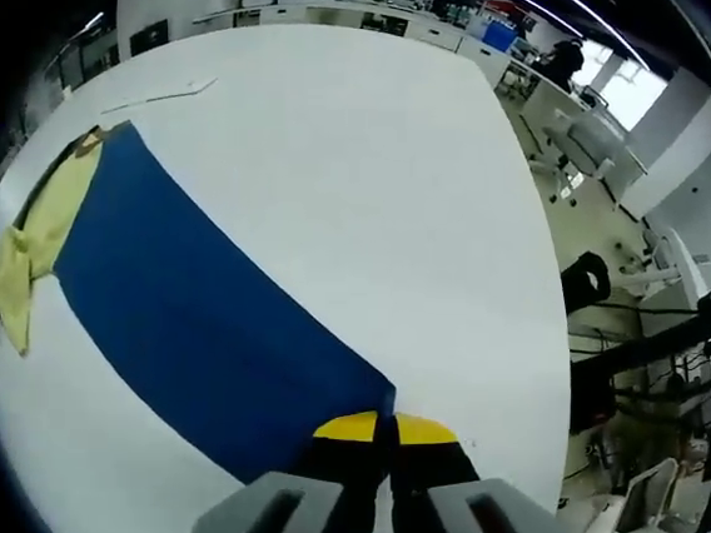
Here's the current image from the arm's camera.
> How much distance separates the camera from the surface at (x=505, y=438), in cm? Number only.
10.9
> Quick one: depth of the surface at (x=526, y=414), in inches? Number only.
4.6
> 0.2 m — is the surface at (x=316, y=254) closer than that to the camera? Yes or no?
Yes.
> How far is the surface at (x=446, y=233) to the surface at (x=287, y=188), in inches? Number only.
4.5
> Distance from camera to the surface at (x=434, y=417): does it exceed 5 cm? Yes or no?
Yes.
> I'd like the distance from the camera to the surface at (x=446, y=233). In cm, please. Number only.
17.5
